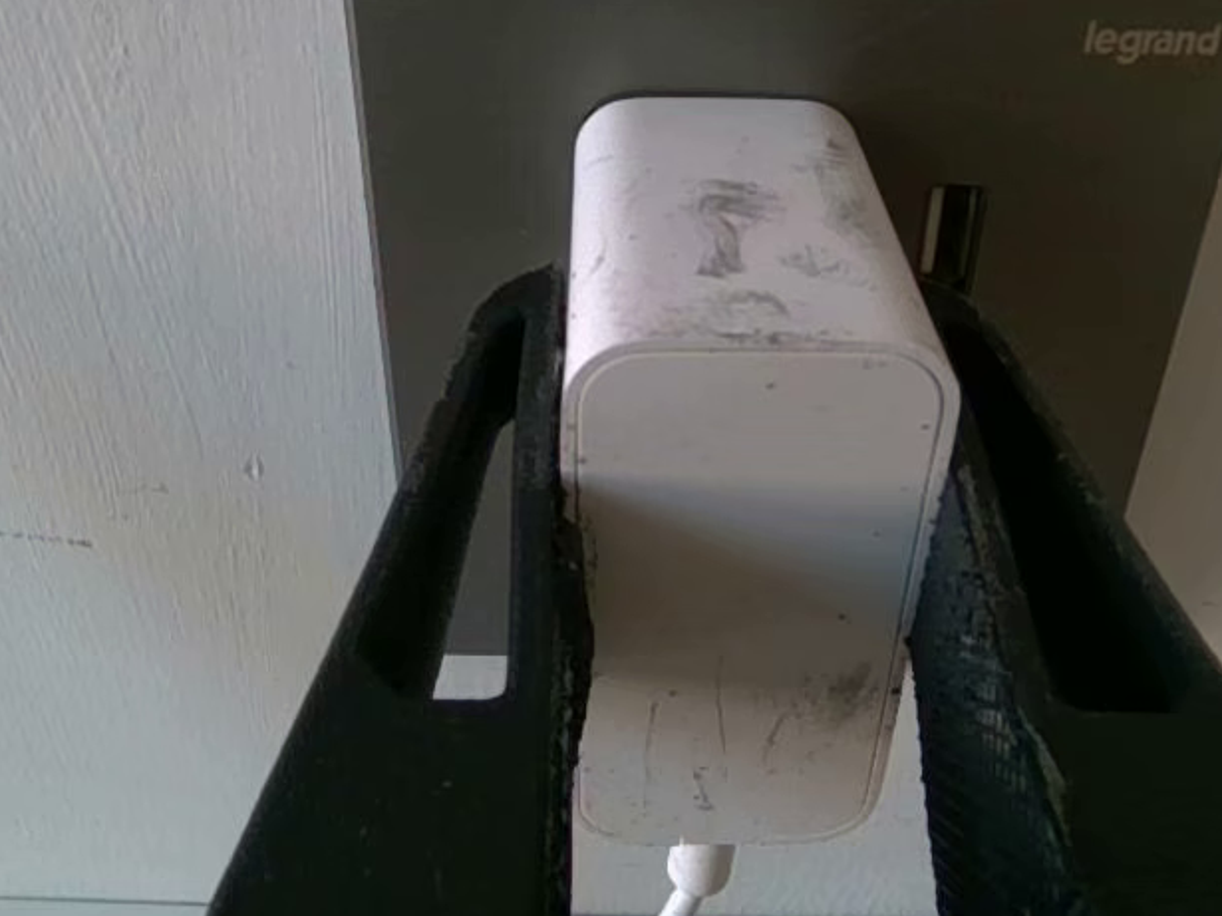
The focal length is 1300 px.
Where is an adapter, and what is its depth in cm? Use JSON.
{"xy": [748, 434], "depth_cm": 9.7}
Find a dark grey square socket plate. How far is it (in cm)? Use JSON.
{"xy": [803, 34], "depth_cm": 12.8}
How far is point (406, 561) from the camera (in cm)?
9.2
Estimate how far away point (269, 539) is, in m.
0.173
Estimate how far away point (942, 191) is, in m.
0.135
